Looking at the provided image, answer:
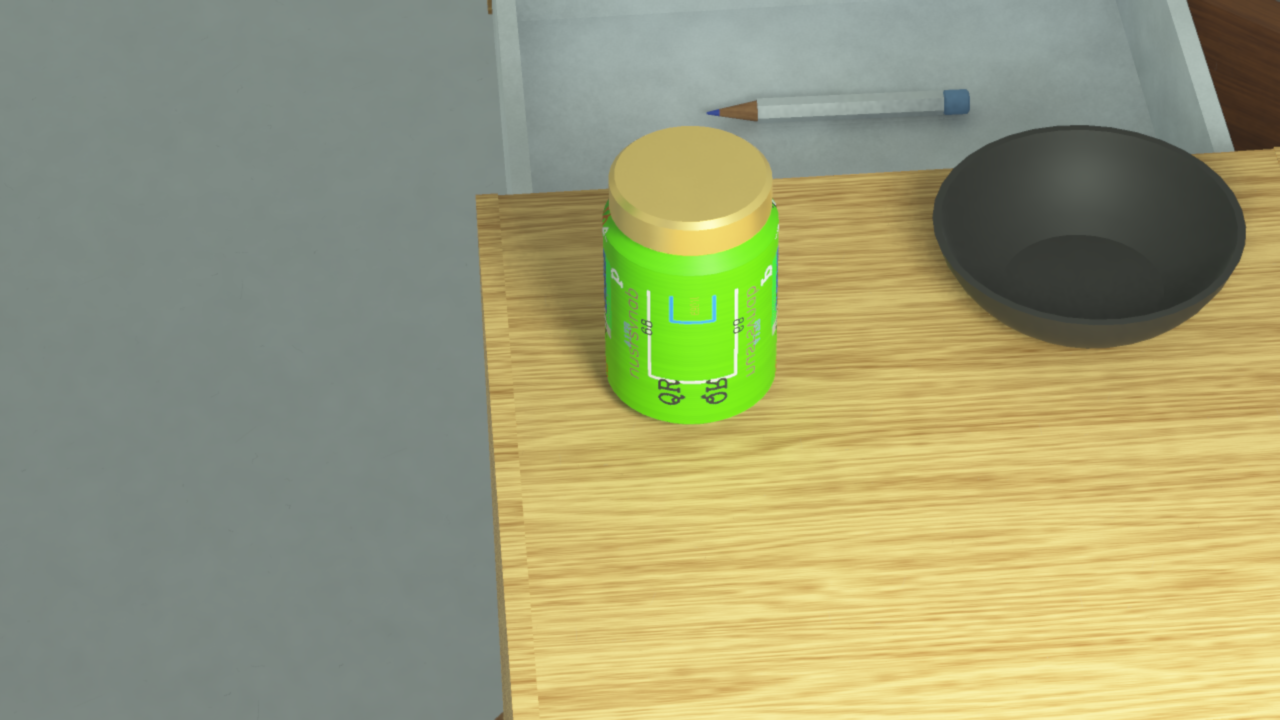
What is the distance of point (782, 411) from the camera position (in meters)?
1.294

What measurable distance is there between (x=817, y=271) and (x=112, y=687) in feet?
5.649

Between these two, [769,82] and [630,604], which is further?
[769,82]

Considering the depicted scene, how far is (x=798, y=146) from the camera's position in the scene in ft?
5.100

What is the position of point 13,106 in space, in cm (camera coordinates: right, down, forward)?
(-60.8, -24.6, 354.4)

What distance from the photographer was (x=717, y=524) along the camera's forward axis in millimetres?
1252

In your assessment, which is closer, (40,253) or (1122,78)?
(1122,78)

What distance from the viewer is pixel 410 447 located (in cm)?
317.9

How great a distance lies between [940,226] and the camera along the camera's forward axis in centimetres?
131.4

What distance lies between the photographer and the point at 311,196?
11.276ft

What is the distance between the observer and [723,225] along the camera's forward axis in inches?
48.28

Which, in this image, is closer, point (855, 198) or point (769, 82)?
point (855, 198)

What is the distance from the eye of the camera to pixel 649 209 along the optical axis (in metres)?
1.230

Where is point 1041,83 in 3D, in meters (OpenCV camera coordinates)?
(0.174, -0.120, 1.585)

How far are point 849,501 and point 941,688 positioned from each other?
92 millimetres

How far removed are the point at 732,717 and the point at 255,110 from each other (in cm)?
241.1

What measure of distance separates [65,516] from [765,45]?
163.1 centimetres

